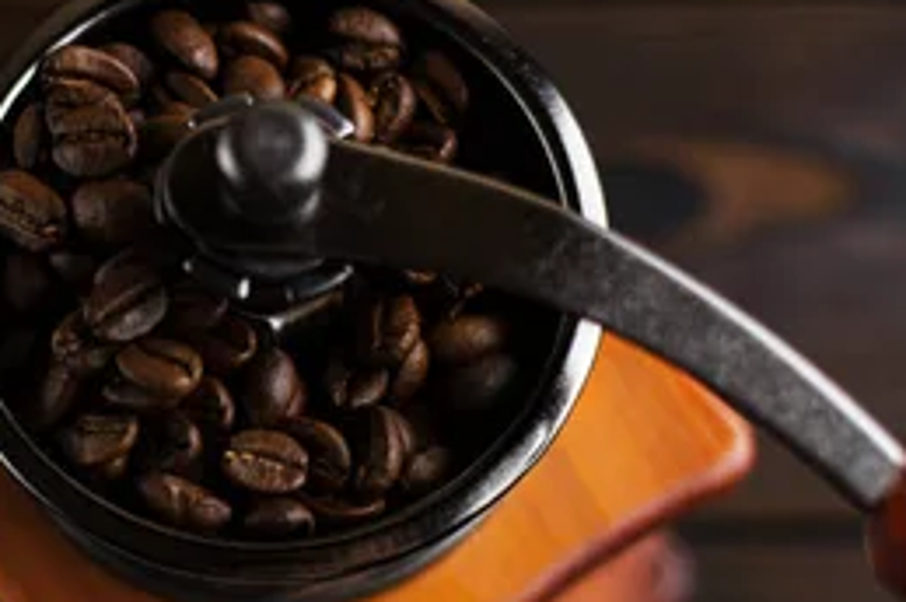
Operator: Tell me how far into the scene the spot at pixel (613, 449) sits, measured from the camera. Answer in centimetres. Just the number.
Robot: 49.4
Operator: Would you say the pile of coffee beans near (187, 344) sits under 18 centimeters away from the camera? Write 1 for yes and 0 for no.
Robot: 0
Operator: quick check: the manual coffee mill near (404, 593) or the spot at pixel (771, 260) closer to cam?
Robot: manual coffee mill near (404, 593)
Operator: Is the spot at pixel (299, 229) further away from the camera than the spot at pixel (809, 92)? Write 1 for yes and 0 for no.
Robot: 0
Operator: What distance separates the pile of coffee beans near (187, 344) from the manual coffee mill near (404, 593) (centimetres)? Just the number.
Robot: 6.5
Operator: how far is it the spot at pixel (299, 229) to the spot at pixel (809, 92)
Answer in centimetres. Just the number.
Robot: 23.9
